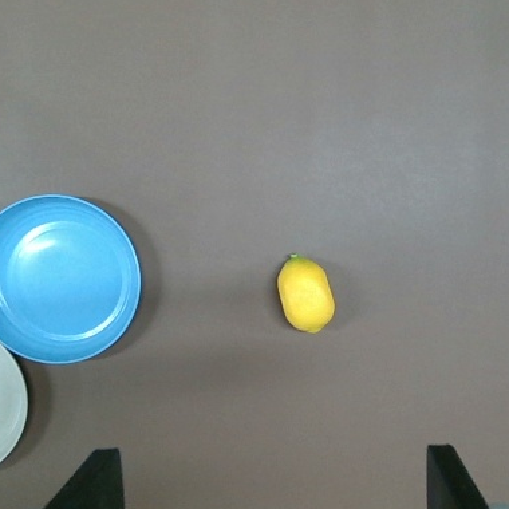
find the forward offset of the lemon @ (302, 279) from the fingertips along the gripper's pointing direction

Around 41.2cm.

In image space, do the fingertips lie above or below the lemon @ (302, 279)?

Below.

